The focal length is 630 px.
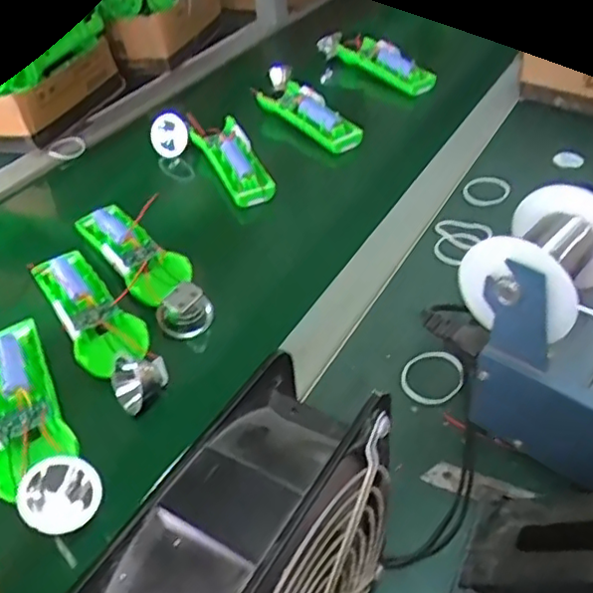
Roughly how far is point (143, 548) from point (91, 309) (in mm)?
324

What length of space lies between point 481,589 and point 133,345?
28.8 cm

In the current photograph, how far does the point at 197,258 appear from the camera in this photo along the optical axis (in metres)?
0.868

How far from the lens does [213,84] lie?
1006mm

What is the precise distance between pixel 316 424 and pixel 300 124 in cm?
57.2

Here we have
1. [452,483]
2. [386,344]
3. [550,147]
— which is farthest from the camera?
[550,147]

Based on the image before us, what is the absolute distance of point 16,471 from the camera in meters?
0.393

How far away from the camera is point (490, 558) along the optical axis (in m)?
0.318

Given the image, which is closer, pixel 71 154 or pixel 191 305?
pixel 191 305

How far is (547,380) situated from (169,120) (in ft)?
1.835

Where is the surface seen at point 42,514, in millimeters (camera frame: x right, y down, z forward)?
(-150, 129, 369)

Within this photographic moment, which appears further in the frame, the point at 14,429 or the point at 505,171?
the point at 505,171

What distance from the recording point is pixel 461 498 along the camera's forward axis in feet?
1.224

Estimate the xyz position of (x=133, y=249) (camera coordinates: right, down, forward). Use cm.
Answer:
(-14.8, -4.3, 57.0)

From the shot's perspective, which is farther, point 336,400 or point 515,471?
point 336,400

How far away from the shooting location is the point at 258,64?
1069 mm

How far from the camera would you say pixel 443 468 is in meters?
0.390

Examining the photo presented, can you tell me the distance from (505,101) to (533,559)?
0.613 metres

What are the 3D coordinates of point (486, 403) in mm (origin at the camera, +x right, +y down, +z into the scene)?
(117, 66, 388)

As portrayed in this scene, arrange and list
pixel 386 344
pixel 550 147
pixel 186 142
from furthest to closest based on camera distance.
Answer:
pixel 186 142
pixel 550 147
pixel 386 344

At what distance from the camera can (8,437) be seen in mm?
413

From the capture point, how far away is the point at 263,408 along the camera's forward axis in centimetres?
26.0

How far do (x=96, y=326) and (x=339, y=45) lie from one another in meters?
0.657
